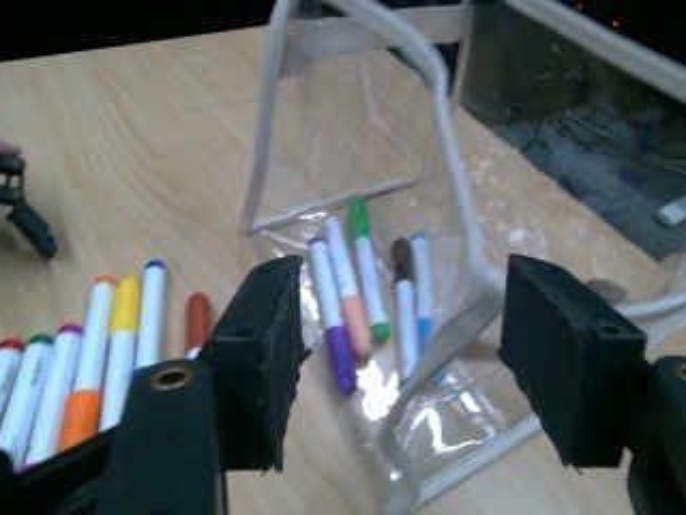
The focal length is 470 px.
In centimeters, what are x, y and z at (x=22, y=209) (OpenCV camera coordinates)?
(-22.1, -3.3, 33.0)

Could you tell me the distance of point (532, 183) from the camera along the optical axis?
48.4cm

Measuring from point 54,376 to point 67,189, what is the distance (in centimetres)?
18.3

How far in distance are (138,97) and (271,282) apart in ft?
1.582

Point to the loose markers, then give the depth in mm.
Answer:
(93,346), 297 mm

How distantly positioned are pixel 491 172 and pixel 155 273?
0.343 m

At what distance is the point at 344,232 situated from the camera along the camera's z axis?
1.320 feet

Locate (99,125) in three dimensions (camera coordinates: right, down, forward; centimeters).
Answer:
(-23.4, -12.7, 45.8)

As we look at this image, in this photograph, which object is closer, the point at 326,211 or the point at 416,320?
the point at 416,320

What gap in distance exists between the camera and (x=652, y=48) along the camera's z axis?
1.633 m

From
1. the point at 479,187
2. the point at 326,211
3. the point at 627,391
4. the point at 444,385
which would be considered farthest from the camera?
the point at 479,187

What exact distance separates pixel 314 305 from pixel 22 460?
192 mm

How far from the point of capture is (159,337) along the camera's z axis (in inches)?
12.17

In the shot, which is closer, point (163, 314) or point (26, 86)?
point (163, 314)

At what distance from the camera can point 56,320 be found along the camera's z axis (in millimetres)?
321

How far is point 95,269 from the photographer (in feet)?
1.151

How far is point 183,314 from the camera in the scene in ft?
1.100

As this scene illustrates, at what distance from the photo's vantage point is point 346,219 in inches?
16.30
